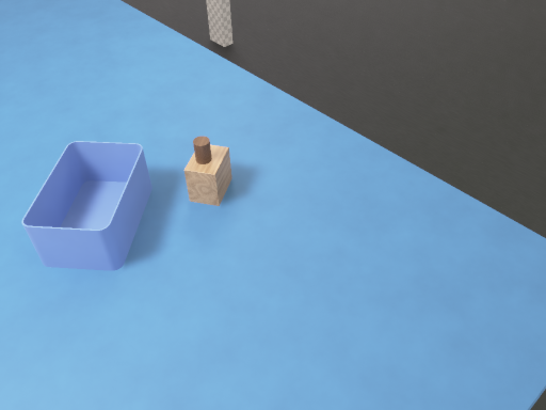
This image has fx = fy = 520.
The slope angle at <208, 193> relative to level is 90 degrees.
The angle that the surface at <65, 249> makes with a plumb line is 0 degrees.
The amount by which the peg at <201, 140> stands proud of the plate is 3 centimeters.
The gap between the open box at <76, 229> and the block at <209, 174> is 6 centimeters.
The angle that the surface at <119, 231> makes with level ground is 90 degrees.
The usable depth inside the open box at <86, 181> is 8 centimeters.
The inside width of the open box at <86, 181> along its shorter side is 11 centimeters.
